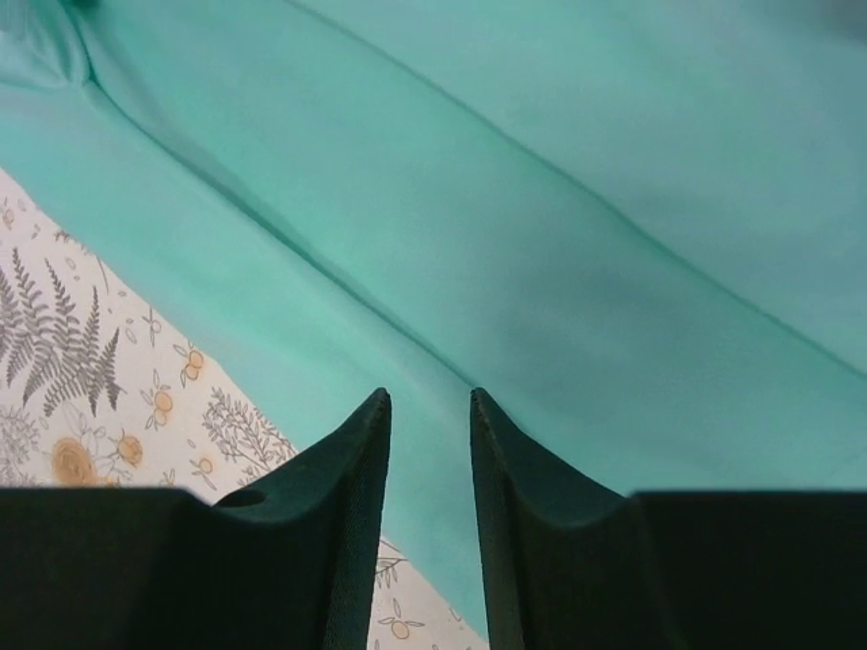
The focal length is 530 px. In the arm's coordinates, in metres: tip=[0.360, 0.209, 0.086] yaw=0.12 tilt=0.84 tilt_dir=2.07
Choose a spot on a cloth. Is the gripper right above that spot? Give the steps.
Cloth: pixel (585, 210)
Where the gripper would land: (498, 359)
Gap right in the image ~ 0.032 m
Gap up in the image ~ 0.059 m
Image right, in the arm's axes = (cos(yaw), sin(yaw)) = (cos(0.12), sin(0.12)) = (0.993, 0.120)
Image up, in the arm's axes = (-sin(yaw), cos(yaw)) = (-0.120, 0.993)
Move = gap right * image right + gap up * image up = 0.032 * (0.993, 0.120) + 0.059 * (-0.120, 0.993) = (0.025, 0.062) m
Target = tip + move = (0.360, 0.209) + (0.025, 0.062) = (0.385, 0.271) m
Length of the move = sqrt(0.025**2 + 0.062**2) = 0.067 m
Lined up (within 0.02 m)? 0.067 >= 0.02, so no
